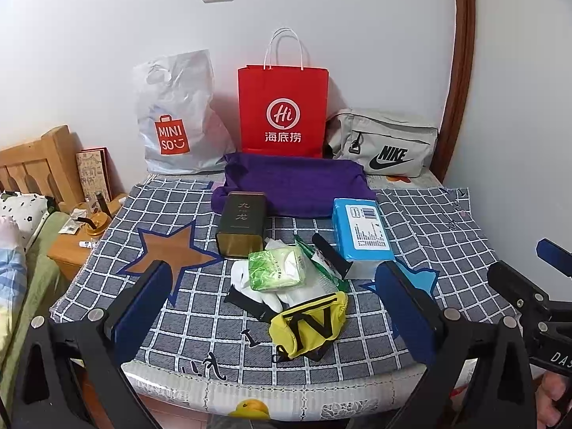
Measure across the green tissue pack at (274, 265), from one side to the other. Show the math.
Physical span ≈ 5.5 cm
Opposite edges: (272, 249), (279, 289)
Span in the image = √((279 - 272)² + (289 - 249)²) = 41 px
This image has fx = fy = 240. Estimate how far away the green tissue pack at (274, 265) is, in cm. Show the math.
Depth = focal length × physical span / span in the image = 240 × 5.5 / 41 = 32.2 cm
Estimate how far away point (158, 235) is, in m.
0.441
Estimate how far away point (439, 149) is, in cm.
75.2
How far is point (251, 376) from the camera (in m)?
0.242
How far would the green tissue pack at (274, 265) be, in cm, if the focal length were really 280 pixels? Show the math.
Depth = focal length × physical span / span in the image = 280 × 5.5 / 41 = 37.6 cm
